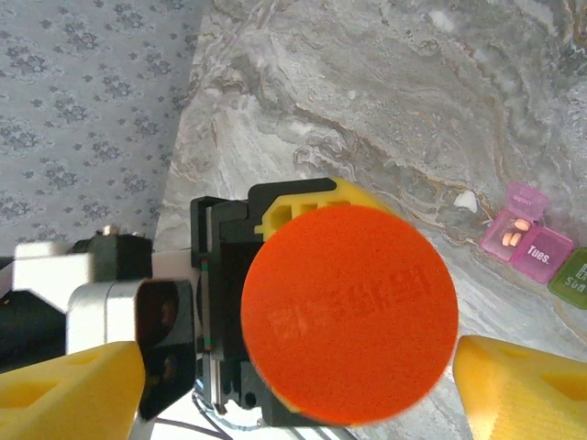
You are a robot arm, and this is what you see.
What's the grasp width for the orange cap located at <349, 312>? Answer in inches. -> 1.9 inches
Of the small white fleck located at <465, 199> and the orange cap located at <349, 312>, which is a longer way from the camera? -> the small white fleck
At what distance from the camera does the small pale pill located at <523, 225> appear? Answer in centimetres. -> 28.9 centimetres
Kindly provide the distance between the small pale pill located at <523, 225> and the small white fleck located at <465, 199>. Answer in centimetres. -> 5.7 centimetres
